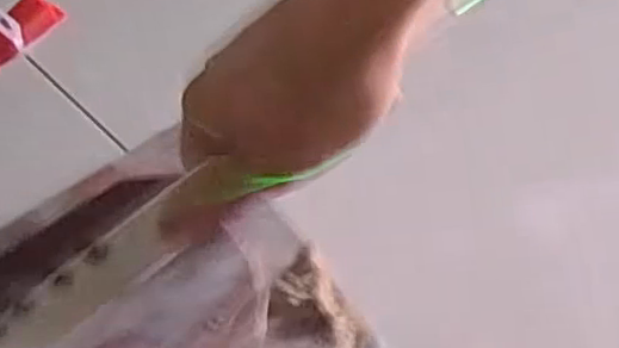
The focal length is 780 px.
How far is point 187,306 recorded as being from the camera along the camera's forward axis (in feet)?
1.10

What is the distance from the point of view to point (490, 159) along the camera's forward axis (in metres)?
0.64

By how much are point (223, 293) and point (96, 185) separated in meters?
0.09

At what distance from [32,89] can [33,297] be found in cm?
20.0

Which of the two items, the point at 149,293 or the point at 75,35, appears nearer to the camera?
the point at 149,293

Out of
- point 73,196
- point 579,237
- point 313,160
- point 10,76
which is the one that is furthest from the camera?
point 579,237

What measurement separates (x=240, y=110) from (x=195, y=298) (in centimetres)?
8.4

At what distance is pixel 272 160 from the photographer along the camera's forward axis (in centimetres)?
31.0

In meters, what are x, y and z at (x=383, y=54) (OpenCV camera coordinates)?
(0.029, -0.047, 0.303)

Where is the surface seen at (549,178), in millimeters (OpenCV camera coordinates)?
(197, 3, 632)

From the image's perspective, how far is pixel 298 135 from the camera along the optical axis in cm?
31.0

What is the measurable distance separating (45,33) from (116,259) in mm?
227

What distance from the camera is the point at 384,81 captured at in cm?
30.3

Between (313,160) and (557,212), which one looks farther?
(557,212)

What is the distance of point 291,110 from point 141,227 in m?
0.08

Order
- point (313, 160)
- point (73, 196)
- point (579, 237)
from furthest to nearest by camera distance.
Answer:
point (579, 237) → point (73, 196) → point (313, 160)

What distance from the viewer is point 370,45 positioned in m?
0.30

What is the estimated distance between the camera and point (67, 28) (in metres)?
0.51

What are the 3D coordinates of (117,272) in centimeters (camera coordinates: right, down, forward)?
(-8.0, 4.1, 32.7)

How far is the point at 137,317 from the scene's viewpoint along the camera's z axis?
1.085ft

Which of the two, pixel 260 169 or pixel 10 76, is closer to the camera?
pixel 260 169

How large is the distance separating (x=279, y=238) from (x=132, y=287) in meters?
0.07

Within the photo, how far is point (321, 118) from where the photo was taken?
12.17 inches
